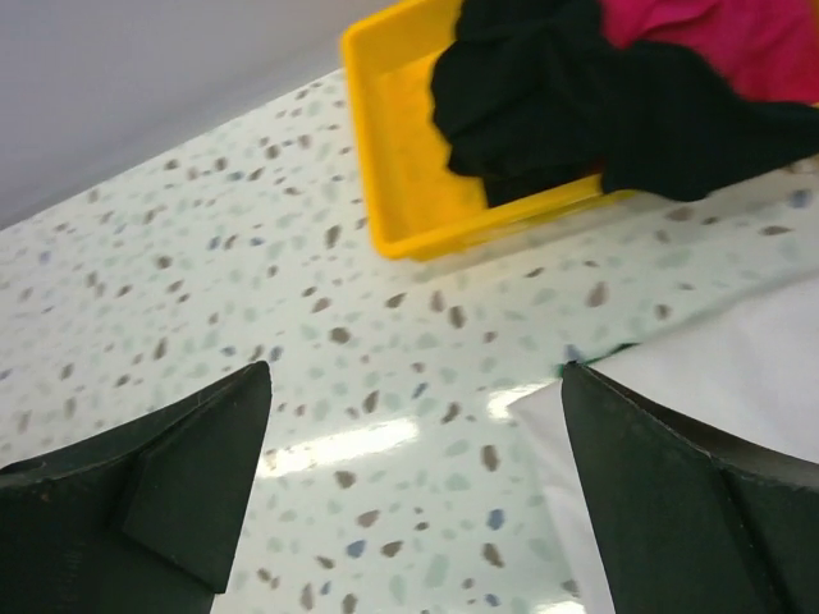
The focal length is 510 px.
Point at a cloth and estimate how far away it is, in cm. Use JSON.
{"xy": [539, 101], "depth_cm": 30.0}
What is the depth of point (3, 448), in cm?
58.5
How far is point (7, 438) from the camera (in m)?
0.59
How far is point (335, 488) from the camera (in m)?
0.43
